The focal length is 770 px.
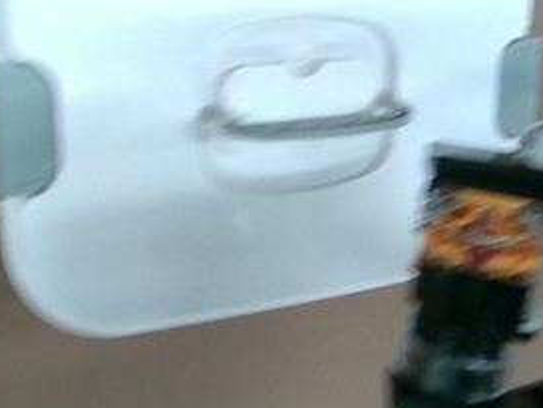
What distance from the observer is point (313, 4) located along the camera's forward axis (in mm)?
415

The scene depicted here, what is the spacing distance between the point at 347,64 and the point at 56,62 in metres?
0.16

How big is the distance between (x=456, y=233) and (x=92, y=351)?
410 millimetres

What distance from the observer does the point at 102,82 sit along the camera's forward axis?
0.37m

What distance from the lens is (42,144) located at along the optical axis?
36.6cm

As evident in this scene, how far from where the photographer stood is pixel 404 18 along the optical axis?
1.451 feet

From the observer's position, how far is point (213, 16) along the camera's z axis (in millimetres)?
391

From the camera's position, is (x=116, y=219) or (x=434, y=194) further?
(x=116, y=219)

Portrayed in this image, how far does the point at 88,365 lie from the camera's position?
57.6cm

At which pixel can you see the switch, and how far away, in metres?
[480, 243], 0.224 metres

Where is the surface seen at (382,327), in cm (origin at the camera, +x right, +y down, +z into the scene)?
(9.8, 10.9, 69.3)

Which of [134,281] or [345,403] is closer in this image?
[134,281]

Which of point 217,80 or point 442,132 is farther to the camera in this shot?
point 442,132

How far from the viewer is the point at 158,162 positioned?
39.8cm

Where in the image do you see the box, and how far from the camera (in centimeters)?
[134,34], 37.5 centimeters

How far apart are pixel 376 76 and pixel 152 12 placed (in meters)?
0.14

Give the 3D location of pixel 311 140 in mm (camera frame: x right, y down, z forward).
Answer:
(22, -36, 435)

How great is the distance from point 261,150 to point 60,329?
23.5cm

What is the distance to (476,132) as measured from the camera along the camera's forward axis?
0.48 metres
